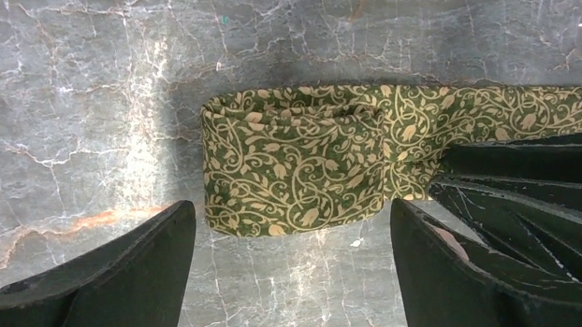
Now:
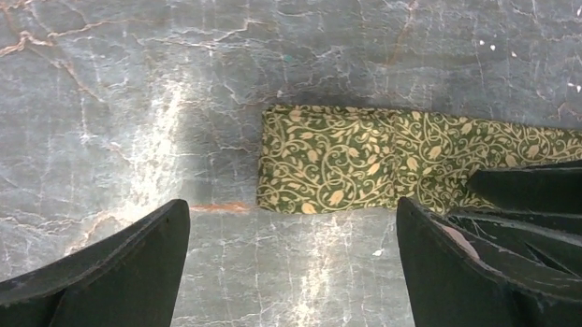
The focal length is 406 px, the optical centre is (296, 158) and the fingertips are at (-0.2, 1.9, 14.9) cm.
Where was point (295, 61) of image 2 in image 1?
[234, 23]
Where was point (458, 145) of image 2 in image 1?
[438, 122]
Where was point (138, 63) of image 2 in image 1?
[32, 41]
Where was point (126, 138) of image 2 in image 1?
[34, 137]
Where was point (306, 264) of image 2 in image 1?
[273, 264]
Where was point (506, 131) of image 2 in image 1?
[496, 100]
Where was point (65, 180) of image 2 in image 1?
out of view
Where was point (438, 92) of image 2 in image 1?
[418, 47]
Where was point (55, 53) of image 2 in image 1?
out of view
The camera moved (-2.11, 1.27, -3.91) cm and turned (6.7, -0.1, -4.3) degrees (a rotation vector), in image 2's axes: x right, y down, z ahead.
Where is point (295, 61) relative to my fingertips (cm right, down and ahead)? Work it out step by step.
Match in image 1: (234, 23)
Lens distortion: small
With the camera's turn undone = (234, 23) rotated by (-6.7, 0.1, 4.3) degrees = (245, 70)
Shift in x = 245 - 295 = -50 px
Pixels from centre = 245 - 296 = -51 px
Depth = (focal length · move right - pixels from centre · move ahead) / shift = (406 · (-2.11) - (-51) · (-3.91)) / (-50) = (-856.66 - 199.41) / (-50) = -1056.07 / (-50) = 21.1 cm
Right of the camera = (x - centre x) · depth / focal length = (295 - 296) · 21.1 / 406 = -0.1 cm
Down from the camera = (y - centre y) · depth / focal length = (61 - 158) · 21.1 / 406 = -5.0 cm
Offset = (right, down, depth) - fingertips = (-0.1, -5.0, 21.1) - (-0.2, 1.9, 14.9) = (0.1, -6.9, 6.2) cm
Between the fingers? no
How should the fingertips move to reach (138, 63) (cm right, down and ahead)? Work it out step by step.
Match in image 1: (32, 41)
Lens distortion: small
With the camera's turn undone = (32, 41) rotated by (-6.7, 0.1, 4.3) degrees = (48, 72)
Shift in x = 48 - 138 = -90 px
Pixels from centre = 48 - 296 = -248 px
Depth = (focal length · move right - pixels from centre · move ahead) / shift = (406 · (-2.11) - (-248) · (-3.91)) / (-90) = (-856.66 - 969.68) / (-90) = -1826.34 / (-90) = 20.3 cm
Right of the camera = (x - centre x) · depth / focal length = (138 - 296) · 20.3 / 406 = -7.9 cm
Down from the camera = (y - centre y) · depth / focal length = (63 - 158) · 20.3 / 406 = -4.8 cm
Offset = (right, down, depth) - fingertips = (-7.9, -4.8, 20.3) - (-0.2, 1.9, 14.9) = (-7.7, -6.7, 5.4) cm
Between the fingers? no
